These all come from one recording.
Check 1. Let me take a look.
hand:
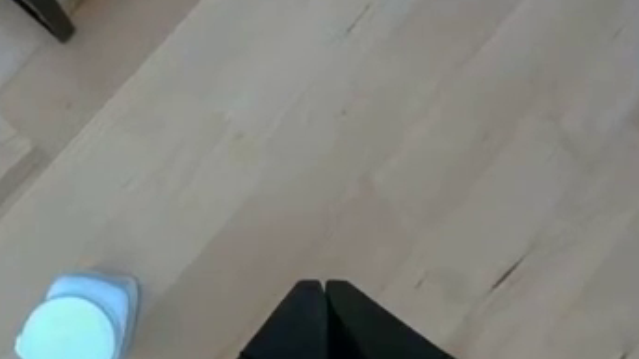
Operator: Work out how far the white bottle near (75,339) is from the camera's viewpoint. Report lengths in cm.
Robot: roughly 24.0 cm
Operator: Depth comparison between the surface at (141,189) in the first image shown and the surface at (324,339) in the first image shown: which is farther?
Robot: the surface at (141,189) in the first image shown
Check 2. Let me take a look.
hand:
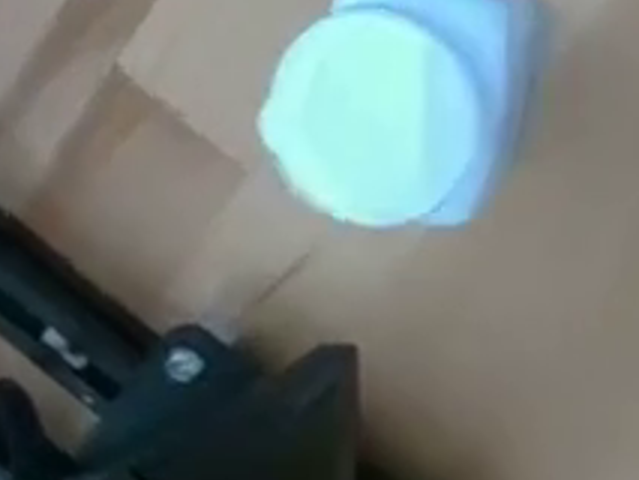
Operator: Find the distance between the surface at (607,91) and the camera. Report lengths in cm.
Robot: roughly 23.6 cm
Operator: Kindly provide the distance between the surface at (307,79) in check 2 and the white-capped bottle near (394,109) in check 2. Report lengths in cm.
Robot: roughly 1.6 cm
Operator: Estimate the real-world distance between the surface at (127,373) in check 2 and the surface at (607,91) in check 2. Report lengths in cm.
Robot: roughly 15.3 cm
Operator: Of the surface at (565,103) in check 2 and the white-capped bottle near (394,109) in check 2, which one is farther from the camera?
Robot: the surface at (565,103) in check 2
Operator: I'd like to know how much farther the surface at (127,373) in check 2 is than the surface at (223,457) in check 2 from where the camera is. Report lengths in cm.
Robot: roughly 20.5 cm
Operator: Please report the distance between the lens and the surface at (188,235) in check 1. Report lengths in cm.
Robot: roughly 33.5 cm
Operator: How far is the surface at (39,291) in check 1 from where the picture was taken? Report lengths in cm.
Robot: roughly 31.7 cm
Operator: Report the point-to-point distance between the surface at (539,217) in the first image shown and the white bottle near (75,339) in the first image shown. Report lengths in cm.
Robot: roughly 27.3 cm
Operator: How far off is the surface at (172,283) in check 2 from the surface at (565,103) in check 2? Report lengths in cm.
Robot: roughly 12.7 cm
